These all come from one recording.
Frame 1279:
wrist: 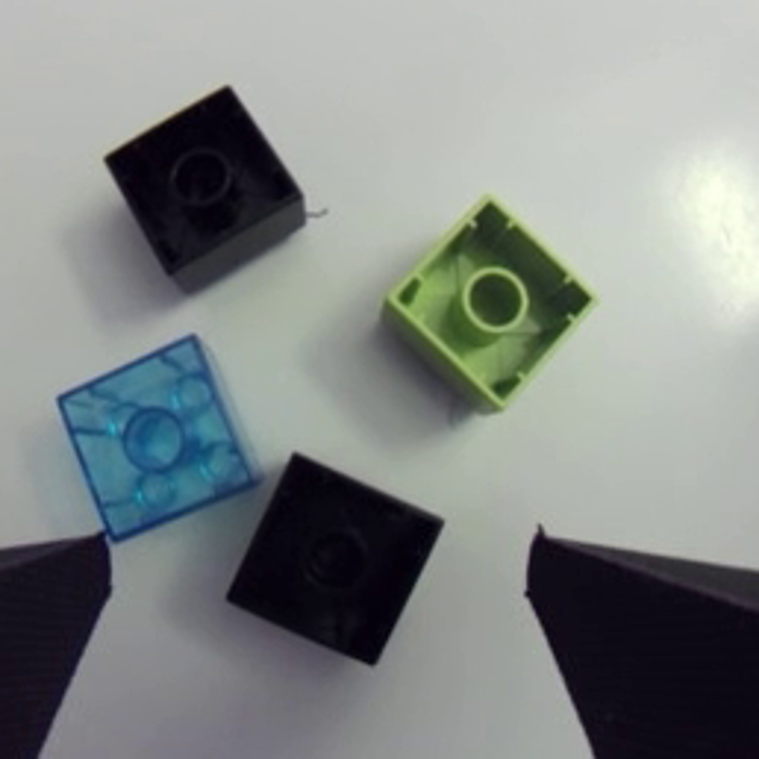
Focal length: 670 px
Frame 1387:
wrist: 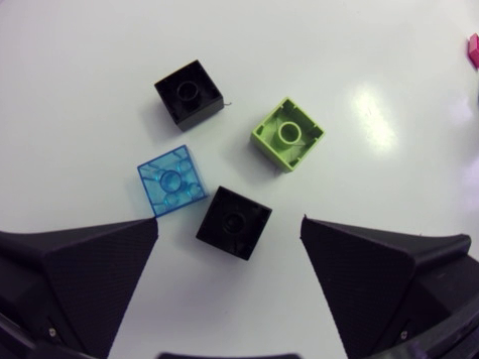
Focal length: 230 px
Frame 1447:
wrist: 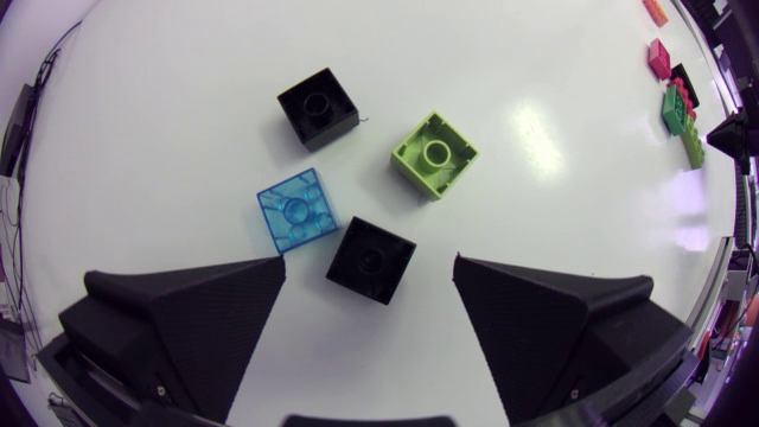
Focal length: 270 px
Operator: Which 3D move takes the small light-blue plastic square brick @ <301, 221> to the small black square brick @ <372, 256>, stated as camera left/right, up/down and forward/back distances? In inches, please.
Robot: Right by 1.3 inches, down by 0.6 inches, back by 0.0 inches.
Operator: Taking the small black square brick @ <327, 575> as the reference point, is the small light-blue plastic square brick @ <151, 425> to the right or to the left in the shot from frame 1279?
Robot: Left.
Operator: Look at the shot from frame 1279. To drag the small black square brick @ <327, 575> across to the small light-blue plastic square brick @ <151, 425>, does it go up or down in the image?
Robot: Up.
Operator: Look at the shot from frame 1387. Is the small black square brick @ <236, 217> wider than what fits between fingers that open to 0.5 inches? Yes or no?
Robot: Yes.
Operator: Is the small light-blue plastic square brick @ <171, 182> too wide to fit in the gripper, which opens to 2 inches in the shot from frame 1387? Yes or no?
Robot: No.
